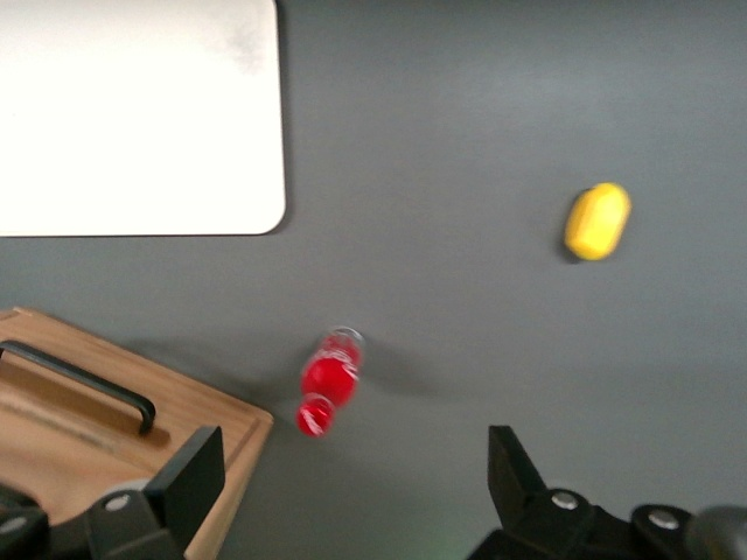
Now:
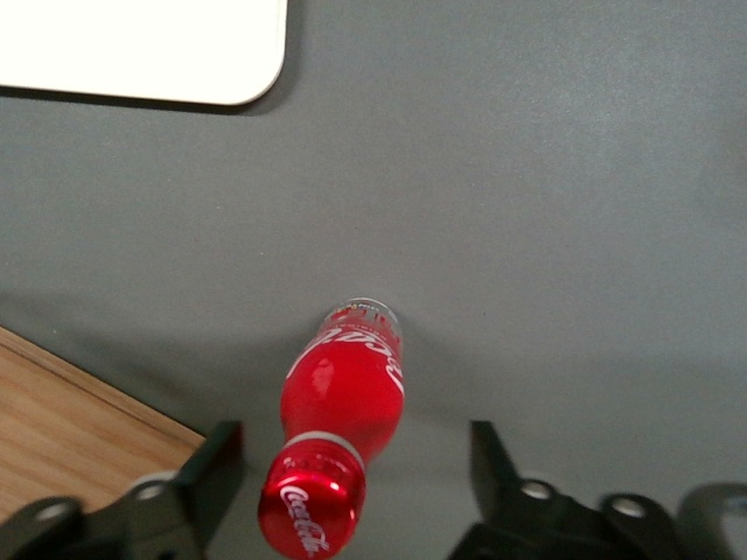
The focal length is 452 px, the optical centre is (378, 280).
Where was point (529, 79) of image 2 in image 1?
[416, 202]
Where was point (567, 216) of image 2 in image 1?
[446, 272]
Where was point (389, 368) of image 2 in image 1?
[348, 368]
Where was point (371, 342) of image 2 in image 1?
[340, 356]
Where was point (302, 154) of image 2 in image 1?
[297, 253]
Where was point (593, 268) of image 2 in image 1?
[464, 299]
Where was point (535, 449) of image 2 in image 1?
[445, 402]
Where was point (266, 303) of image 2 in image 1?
[286, 334]
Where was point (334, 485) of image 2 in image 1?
[322, 413]
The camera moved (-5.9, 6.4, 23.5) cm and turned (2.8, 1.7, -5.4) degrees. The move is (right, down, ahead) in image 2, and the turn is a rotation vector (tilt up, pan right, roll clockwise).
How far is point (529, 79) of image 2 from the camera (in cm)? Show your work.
In image 1: (416, 202)
Lens distortion: small
Corrected for the turn = (416, 202) rotated by (-2.8, -1.7, 5.4) degrees = (408, 228)
Disparity in y = 228 - 79 = 149 px
Pixels from centre = 228 - 280 = -52 px
Depth = (focal length · move down - pixels from centre · move ahead) / disparity = (452 · 6.4 - (-52) · 23.5) / 149 = (2892.8 - (-1222)) / 149 = 4114.8 / 149 = 27.6 cm
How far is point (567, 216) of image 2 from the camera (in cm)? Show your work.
In image 1: (446, 272)
Lens distortion: small
Corrected for the turn = (446, 272) rotated by (-2.8, -1.7, 5.4) degrees = (432, 300)
Disparity in x = 432 - 567 = -135 px
Pixels from centre = 432 - 378 = 54 px
Depth = (focal length · move right - pixels from centre · move ahead) / disparity = (452 · (-5.9) - 54 · 23.5) / (-135) = (-2666.8 - 1269) / (-135) = -3935.8 / (-135) = 29.2 cm
